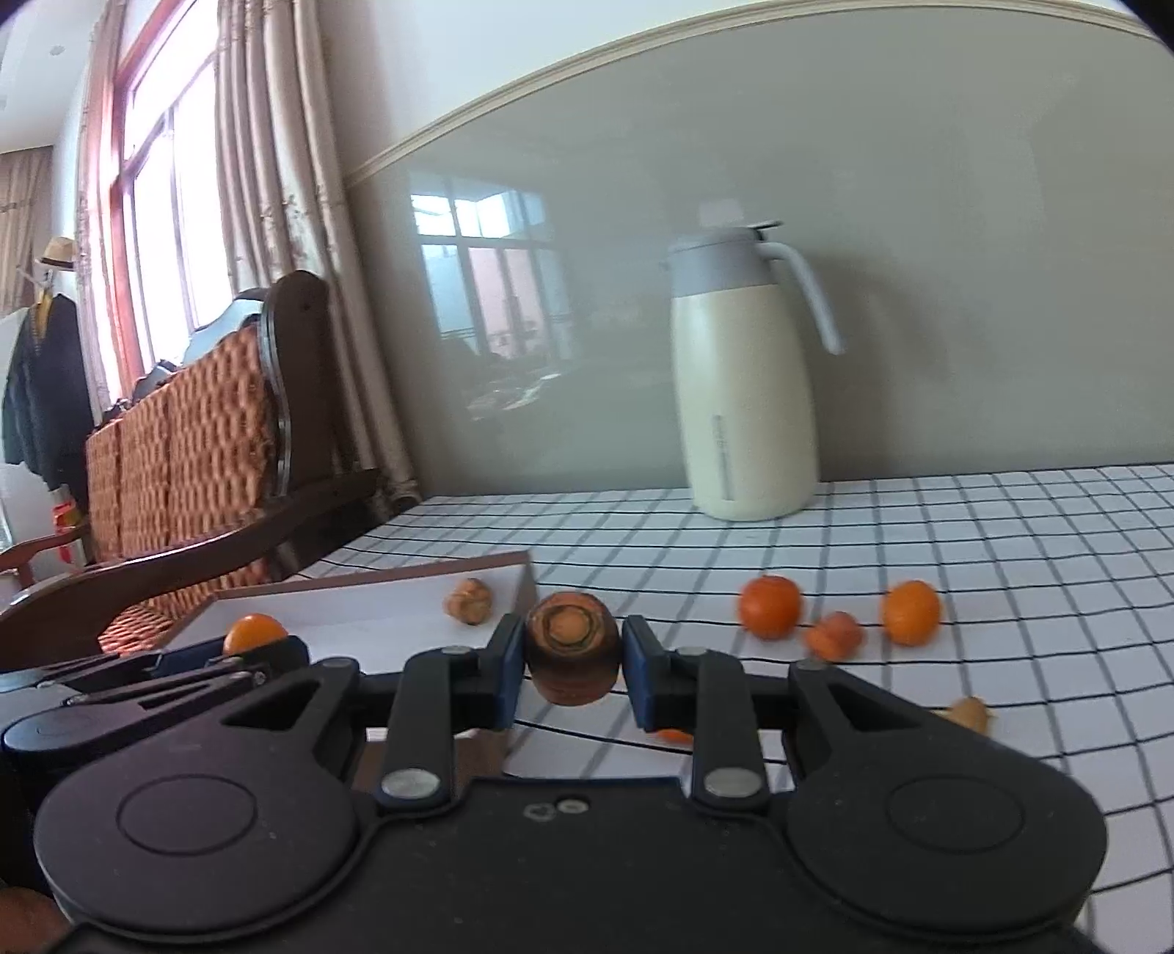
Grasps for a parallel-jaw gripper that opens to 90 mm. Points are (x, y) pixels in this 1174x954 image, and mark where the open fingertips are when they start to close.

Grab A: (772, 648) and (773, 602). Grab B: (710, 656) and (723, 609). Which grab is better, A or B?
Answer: A

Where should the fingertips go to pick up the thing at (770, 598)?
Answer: [[725, 627], [817, 617]]

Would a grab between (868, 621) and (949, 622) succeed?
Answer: Yes

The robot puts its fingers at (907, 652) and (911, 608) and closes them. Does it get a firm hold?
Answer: Yes

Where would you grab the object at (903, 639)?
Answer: [[869, 620], [949, 636]]

